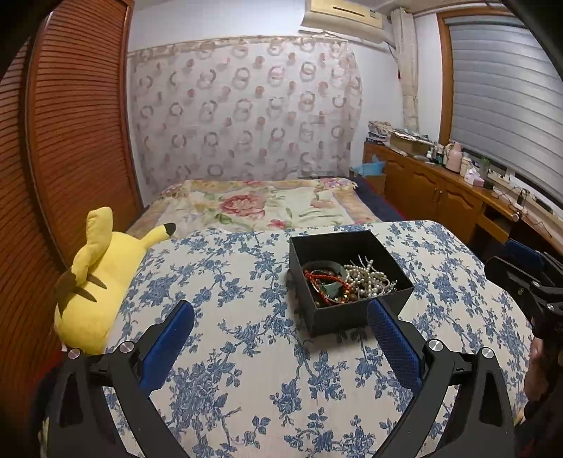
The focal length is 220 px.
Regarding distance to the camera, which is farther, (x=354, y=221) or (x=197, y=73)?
(x=197, y=73)

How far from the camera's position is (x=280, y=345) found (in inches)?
8.82

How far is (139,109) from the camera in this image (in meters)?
1.486

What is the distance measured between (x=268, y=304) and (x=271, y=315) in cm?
1.8

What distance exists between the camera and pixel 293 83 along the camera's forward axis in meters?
1.680

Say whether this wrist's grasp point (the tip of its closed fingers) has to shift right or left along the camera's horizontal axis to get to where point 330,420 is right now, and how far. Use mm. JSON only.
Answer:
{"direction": "right", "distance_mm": 47}

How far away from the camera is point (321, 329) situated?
0.226 m

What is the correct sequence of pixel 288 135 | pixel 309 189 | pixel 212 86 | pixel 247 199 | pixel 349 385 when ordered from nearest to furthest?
pixel 349 385 → pixel 247 199 → pixel 309 189 → pixel 212 86 → pixel 288 135

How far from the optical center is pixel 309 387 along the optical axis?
7.16 inches

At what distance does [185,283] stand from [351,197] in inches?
46.83

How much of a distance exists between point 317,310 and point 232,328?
0.111 metres

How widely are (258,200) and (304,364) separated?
1.108 m

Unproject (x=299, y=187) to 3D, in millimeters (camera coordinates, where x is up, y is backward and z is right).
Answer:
(350, -1414, 122)

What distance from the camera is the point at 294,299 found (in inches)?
11.10

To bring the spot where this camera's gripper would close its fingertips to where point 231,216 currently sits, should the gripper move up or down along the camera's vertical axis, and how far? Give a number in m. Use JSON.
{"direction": "up", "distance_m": 0.149}

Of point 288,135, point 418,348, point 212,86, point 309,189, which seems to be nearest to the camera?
point 418,348

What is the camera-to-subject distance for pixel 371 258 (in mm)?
313

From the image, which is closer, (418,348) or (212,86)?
(418,348)

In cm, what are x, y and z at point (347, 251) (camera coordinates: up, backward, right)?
(-1.7, -32.4, 10.2)

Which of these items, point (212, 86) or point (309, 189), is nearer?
point (309, 189)

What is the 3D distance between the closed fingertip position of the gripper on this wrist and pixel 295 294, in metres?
0.165

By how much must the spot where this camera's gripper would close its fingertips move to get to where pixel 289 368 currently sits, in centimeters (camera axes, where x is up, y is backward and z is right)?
(-10.1, -7.1, 0.9)

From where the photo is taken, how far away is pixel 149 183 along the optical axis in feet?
6.320

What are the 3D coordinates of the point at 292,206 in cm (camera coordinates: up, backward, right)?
(18.3, -118.6, 6.0)

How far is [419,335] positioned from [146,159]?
2.397m

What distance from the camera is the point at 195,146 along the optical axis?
1.850 m

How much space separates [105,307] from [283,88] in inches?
83.77
